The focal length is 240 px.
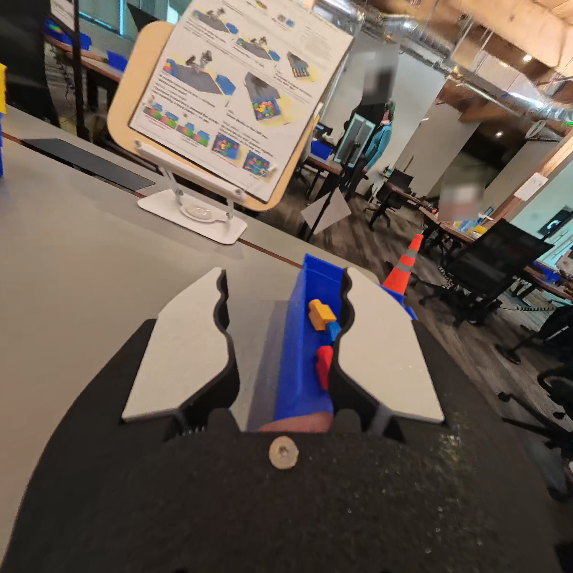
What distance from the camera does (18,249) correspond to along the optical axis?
1.064ft

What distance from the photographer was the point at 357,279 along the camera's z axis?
112 mm

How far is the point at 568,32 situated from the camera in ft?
11.103

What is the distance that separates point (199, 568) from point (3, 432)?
273mm

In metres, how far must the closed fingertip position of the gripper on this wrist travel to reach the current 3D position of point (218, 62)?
0.517

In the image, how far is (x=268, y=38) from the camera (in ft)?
1.513

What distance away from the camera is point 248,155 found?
0.463 meters

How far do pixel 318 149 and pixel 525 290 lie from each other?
16.951 feet

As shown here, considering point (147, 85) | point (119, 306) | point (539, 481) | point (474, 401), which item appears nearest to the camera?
point (474, 401)

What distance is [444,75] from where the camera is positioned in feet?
15.611

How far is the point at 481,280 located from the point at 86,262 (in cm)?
298.4

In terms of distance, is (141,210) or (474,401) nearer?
(474,401)

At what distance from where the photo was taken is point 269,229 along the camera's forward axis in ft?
2.352

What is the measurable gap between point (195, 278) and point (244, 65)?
407 millimetres

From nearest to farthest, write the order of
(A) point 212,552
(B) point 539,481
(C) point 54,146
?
1. (A) point 212,552
2. (C) point 54,146
3. (B) point 539,481

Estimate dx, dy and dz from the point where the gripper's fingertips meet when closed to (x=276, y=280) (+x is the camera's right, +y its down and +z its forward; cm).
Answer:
(-2.1, -0.2, 37.5)

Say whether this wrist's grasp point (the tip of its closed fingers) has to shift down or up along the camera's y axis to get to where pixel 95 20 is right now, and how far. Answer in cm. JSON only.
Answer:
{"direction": "up", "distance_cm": 476.1}

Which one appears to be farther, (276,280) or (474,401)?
(276,280)

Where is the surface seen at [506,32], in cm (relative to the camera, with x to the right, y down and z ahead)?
(318.8, -367.2, 348.2)

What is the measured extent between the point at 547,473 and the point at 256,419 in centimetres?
211.3

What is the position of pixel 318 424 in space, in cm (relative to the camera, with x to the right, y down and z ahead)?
(2.0, 8.7, 15.2)

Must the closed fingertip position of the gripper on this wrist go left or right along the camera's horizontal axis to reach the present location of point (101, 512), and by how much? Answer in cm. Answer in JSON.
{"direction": "left", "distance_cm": 3.1}

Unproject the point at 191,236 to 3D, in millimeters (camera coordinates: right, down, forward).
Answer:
(-205, -109, 520)

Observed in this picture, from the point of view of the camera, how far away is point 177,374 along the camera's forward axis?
0.069 meters

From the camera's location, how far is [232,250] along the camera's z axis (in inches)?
21.27

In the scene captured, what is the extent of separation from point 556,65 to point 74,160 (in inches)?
243.74

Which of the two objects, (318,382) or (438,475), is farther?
(318,382)
